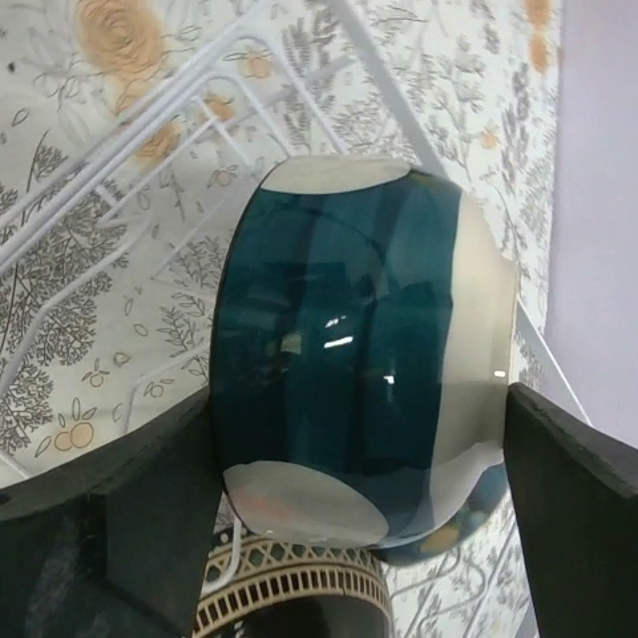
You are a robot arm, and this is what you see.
How wide must the gripper open to fit around the dark blue bowl?
=> 6.7cm
nearer the camera? the rack or the dark blue bowl
=> The dark blue bowl
